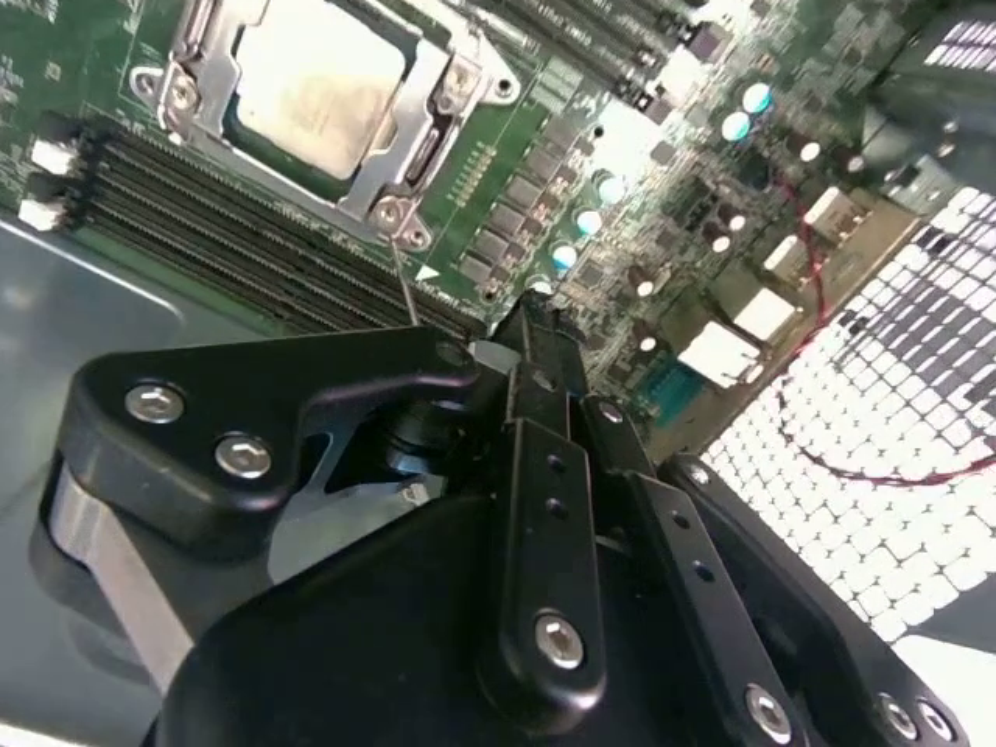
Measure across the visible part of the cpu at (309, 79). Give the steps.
Physical size: about 4.3 cm
Edges: (242, 44), (380, 116)
Size in the image = sqrt((380 - 242)^2 + (116 - 44)^2) = 156 px
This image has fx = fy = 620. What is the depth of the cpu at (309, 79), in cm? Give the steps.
Depth = focal length * physical size / size in the image = 620 * 4.3 / 156 = 17.1 cm
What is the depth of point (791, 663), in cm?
9.1
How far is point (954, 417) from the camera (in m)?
0.137
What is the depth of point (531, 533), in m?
0.075
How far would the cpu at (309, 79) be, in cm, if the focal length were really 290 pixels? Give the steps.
Depth = focal length * physical size / size in the image = 290 * 4.3 / 156 = 8.0 cm
